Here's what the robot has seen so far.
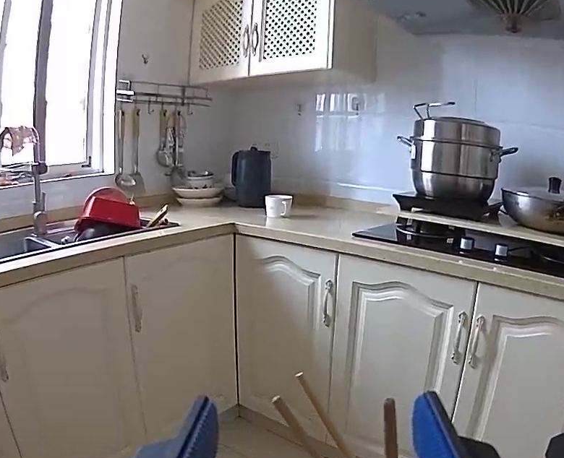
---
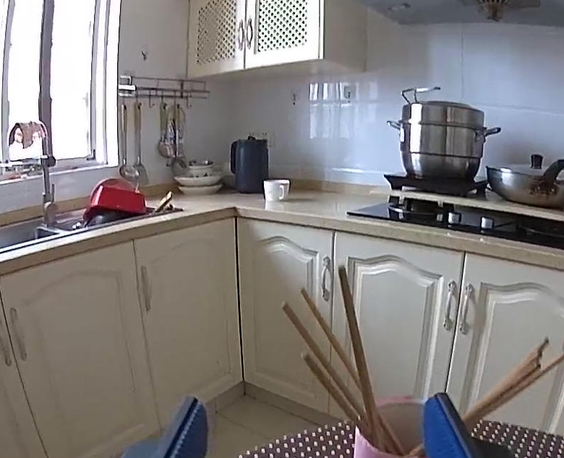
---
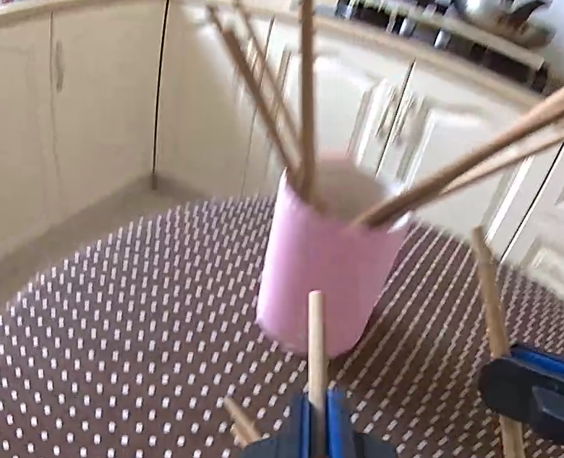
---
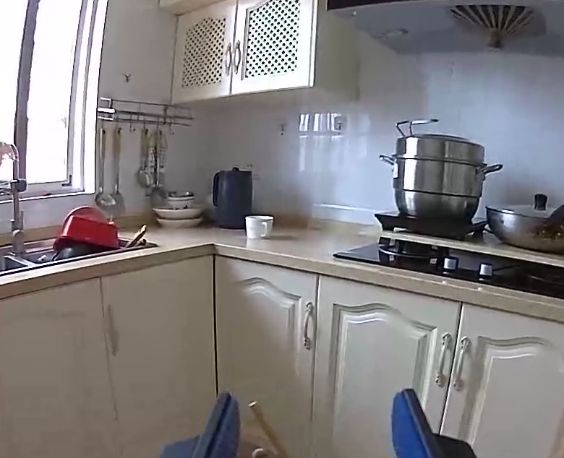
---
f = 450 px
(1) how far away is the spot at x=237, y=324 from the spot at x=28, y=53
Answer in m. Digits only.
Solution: 1.4
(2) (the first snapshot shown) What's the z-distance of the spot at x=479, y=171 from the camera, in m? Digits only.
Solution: 1.3
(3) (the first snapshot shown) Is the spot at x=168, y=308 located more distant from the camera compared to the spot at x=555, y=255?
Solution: yes
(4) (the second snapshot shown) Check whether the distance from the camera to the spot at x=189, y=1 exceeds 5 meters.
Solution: no
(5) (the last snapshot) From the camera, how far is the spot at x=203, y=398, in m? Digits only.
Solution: 1.5
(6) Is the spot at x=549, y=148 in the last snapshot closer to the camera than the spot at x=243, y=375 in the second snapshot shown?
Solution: yes
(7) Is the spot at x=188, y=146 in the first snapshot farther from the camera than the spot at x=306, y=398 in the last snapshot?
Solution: yes
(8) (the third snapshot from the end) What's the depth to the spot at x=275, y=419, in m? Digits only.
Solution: 1.6
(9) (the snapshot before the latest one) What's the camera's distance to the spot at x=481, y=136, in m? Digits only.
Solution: 1.0
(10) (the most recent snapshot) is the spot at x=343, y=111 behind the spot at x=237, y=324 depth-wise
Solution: yes
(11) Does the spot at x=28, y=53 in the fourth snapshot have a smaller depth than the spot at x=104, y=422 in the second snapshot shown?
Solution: no
